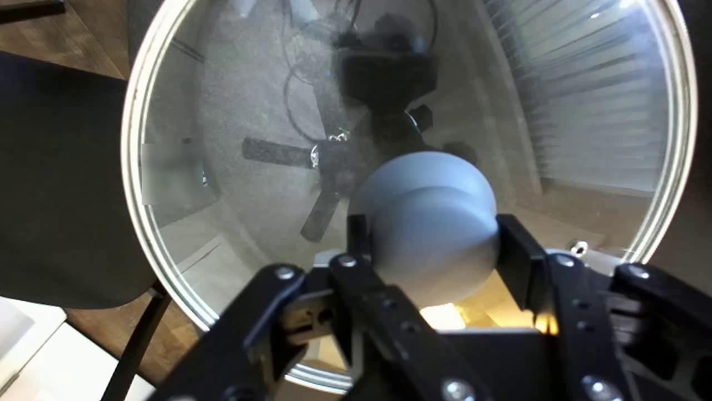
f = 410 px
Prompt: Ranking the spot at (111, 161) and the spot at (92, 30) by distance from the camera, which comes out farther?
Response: the spot at (92, 30)

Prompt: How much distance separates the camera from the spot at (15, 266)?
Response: 69.3 cm

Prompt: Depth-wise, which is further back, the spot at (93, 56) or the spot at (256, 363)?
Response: the spot at (93, 56)

